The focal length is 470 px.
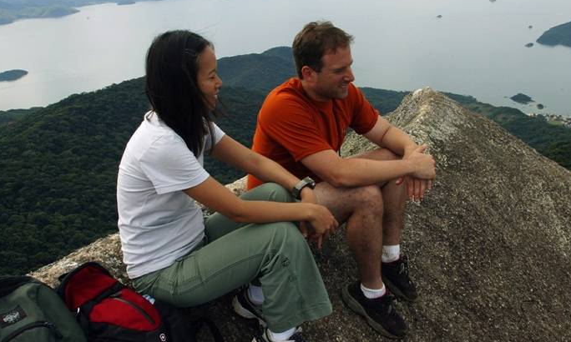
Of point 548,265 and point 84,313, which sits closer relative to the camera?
point 84,313

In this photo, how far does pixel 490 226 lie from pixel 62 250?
39227mm

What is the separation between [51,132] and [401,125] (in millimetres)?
65545

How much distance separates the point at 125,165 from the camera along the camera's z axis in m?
3.59

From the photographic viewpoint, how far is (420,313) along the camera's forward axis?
5138 millimetres

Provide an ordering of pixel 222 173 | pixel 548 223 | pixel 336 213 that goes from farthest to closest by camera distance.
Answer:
1. pixel 222 173
2. pixel 548 223
3. pixel 336 213

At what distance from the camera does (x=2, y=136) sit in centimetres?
6570

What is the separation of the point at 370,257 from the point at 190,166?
1918mm

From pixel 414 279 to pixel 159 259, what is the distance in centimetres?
320

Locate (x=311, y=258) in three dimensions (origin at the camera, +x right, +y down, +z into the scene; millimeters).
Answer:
(203, 663, 3583)

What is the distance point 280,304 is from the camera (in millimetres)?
3644

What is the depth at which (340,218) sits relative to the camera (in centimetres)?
440

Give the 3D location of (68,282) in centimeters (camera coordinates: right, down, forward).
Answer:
(-165, 84, 364)

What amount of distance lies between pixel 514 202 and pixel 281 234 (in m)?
5.90

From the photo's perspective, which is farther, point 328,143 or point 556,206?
point 556,206

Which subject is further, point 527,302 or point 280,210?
point 527,302

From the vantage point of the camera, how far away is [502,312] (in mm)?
5666

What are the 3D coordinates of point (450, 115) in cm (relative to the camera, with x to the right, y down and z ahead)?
(330, -111, 930)

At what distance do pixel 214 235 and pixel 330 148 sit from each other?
54.1 inches

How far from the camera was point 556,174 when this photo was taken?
361 inches

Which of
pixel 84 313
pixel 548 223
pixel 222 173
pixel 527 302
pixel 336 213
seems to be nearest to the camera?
pixel 84 313

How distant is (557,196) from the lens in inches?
332

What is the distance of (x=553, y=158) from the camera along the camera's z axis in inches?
1704
